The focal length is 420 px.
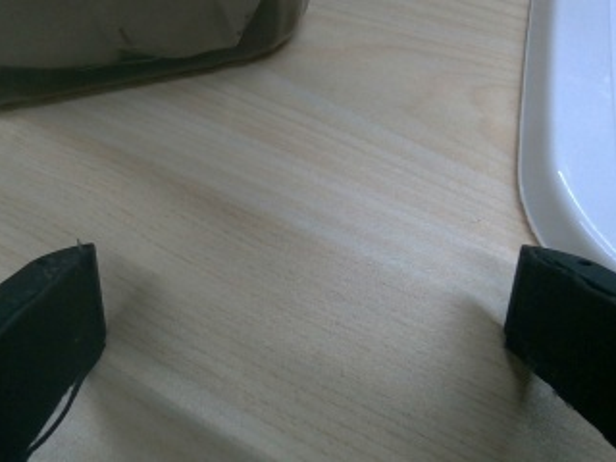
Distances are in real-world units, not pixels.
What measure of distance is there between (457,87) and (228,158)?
76 mm

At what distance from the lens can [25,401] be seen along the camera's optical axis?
54 mm

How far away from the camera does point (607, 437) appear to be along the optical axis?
0.230 feet

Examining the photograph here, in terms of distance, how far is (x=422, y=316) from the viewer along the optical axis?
10.1 centimetres

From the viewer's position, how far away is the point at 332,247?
0.352 feet

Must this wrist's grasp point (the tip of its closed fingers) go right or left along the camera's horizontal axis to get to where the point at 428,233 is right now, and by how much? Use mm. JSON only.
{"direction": "right", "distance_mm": 33}

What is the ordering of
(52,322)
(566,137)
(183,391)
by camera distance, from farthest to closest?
1. (566,137)
2. (183,391)
3. (52,322)

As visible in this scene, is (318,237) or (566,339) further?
(318,237)

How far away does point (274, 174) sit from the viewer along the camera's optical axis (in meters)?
0.116

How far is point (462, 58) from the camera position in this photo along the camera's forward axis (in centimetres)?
14.3

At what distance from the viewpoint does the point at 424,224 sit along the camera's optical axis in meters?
0.113

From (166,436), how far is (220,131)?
0.265ft

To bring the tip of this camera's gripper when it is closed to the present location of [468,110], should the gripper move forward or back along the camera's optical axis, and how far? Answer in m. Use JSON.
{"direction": "forward", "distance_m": 0.020}

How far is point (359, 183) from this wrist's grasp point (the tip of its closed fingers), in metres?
0.025

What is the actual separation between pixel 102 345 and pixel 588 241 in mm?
111

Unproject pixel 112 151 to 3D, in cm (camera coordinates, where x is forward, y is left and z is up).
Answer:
(11.5, 5.6, 2.3)

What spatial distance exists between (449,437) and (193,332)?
0.059 m

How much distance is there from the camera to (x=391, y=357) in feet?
0.316

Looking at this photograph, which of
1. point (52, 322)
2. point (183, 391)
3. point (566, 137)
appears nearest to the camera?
point (52, 322)

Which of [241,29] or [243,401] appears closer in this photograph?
[243,401]

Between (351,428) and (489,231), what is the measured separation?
0.061m

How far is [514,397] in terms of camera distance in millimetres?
95

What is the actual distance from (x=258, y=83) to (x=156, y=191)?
49 mm

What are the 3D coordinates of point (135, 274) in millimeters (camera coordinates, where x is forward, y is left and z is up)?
(99, 42, -11)

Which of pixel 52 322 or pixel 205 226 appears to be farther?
pixel 205 226

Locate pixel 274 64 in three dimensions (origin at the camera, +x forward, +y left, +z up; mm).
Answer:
(135, 11, 54)

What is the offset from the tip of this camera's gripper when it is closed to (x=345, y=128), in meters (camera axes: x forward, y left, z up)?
(0.013, -0.013, 0.037)
